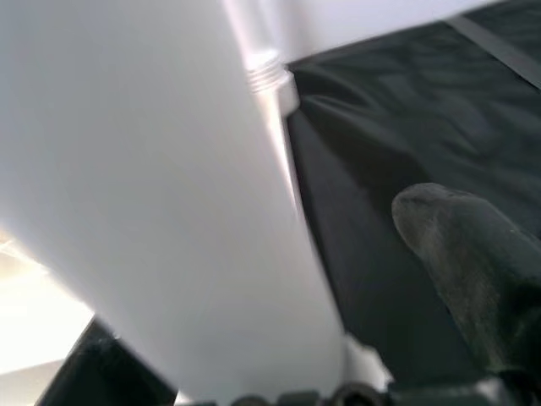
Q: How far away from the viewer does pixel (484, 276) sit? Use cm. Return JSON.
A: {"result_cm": 6.5}
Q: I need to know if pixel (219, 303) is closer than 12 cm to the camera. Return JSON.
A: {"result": true}
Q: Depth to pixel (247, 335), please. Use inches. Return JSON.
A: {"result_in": 2.6}
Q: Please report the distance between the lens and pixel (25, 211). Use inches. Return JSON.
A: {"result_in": 1.9}
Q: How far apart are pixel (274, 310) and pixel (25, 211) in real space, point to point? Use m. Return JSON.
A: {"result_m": 0.045}
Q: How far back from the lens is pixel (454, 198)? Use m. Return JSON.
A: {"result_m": 0.086}
